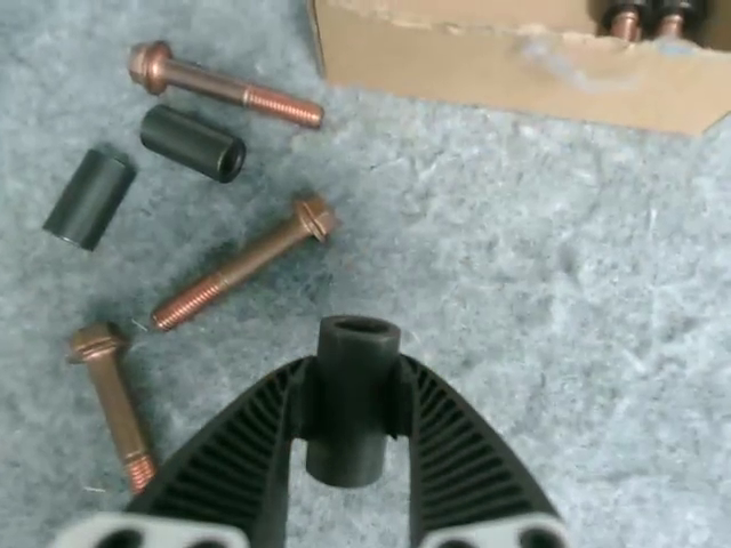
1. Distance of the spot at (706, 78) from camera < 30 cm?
yes
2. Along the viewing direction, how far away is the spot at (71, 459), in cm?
18.1
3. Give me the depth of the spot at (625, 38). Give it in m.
0.202
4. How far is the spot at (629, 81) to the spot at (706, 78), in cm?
2.4
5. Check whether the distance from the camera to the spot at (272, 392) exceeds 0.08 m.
yes
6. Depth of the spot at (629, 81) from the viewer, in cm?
18.0
